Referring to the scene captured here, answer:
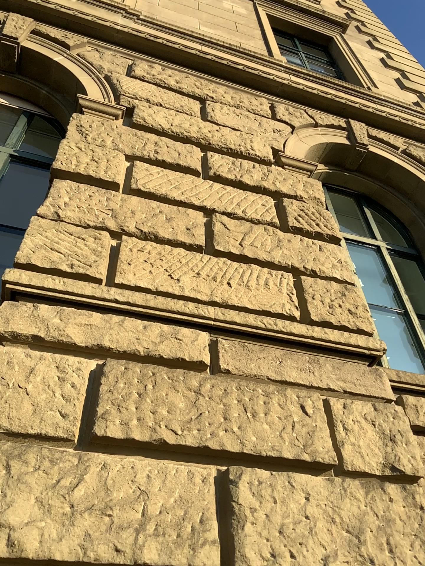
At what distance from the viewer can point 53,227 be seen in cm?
303

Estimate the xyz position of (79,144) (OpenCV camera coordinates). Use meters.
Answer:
(-1.07, -1.09, 3.82)

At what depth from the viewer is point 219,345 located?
2.85 metres

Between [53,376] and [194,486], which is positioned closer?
[194,486]

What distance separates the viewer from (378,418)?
2.78 meters

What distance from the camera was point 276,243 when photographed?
3697 millimetres

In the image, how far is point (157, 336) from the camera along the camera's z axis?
266 centimetres

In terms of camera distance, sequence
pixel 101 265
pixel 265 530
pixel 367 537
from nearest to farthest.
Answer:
pixel 265 530 < pixel 367 537 < pixel 101 265

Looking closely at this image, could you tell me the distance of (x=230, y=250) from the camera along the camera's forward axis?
11.3ft

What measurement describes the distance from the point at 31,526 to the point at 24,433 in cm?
44

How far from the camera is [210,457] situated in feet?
7.52

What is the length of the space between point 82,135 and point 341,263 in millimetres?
2393

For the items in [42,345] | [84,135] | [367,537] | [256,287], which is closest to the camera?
[367,537]

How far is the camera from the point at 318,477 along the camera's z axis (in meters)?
2.35

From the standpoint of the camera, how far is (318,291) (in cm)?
342

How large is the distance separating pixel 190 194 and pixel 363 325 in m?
1.68

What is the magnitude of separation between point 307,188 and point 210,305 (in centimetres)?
199

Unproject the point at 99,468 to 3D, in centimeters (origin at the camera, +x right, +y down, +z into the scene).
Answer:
(-49, 83, 204)

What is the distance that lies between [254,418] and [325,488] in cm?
48

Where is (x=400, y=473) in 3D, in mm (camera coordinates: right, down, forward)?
(1022, 1059, 2547)

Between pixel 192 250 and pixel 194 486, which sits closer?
pixel 194 486

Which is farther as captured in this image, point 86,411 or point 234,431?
point 234,431

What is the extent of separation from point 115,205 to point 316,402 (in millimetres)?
1933
